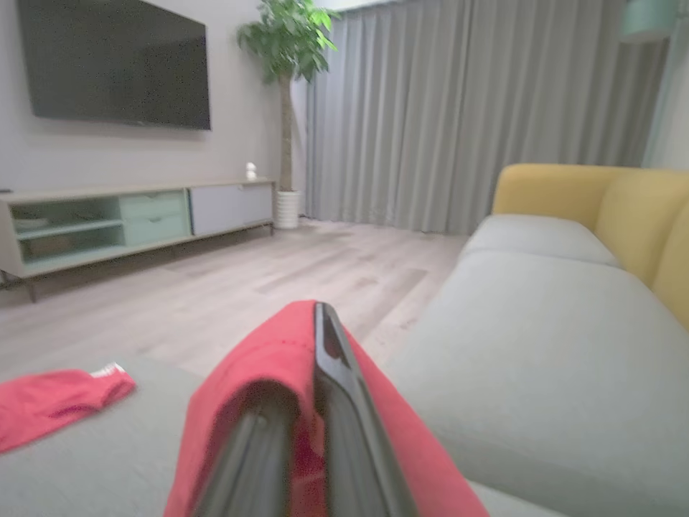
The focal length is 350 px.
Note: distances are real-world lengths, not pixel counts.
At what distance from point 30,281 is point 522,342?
82.99 inches

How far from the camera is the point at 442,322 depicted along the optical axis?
0.76m

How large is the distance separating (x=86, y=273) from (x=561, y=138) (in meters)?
3.71

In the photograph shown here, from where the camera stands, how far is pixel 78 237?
189.8 cm

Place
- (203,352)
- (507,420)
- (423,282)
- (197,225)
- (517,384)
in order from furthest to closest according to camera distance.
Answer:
(197,225) → (423,282) → (203,352) → (517,384) → (507,420)

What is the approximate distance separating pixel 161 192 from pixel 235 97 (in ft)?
4.26

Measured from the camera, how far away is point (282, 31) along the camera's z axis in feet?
9.68

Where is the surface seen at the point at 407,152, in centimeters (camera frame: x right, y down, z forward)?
(60.9, -104.2, 367.8)

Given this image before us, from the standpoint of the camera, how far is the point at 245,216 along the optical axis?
9.208ft

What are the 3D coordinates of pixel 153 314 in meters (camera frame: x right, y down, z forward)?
(-0.880, 0.255, 1.531)

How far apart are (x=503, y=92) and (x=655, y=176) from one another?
6.458 feet

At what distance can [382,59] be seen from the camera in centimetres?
358.1

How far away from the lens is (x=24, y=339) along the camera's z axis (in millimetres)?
1240

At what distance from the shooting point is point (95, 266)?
214.6 cm

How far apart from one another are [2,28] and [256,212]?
1.82 m

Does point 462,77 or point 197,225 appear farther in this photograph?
point 462,77

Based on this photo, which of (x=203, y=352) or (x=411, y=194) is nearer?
(x=203, y=352)

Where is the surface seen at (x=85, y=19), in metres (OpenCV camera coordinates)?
(-1.388, -1.298, 1.805)

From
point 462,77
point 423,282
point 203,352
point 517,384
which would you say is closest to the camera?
point 517,384

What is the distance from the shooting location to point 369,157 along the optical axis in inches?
151.44

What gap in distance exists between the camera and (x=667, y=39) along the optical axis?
2765mm

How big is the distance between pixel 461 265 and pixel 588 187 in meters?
1.57

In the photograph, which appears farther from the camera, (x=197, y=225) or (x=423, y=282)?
(x=197, y=225)
